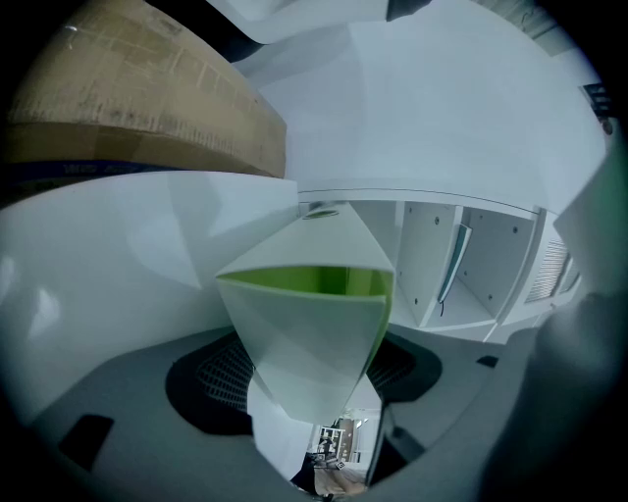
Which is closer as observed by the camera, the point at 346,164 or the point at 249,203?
the point at 249,203

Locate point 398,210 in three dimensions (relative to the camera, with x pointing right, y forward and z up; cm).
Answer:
(25.7, 39.3, 12.2)

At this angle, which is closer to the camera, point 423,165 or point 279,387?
point 279,387

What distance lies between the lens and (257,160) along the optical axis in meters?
0.245

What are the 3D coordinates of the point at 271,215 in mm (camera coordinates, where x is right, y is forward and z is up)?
(-41, 146, 37)

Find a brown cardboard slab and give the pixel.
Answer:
(147, 107)

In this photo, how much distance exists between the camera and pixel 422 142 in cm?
30.3

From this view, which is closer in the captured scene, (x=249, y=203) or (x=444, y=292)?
(x=249, y=203)

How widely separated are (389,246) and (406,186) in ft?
0.981

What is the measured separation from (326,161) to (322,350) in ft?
1.452

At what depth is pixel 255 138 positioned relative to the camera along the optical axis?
22.4 cm

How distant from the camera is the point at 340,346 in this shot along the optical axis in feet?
0.161

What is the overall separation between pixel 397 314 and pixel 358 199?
0.276 meters

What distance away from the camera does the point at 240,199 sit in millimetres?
100

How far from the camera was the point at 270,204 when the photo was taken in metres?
0.143

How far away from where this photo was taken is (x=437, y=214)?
8.55 inches

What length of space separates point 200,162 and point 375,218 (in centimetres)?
43.1

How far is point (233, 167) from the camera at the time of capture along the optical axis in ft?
0.672
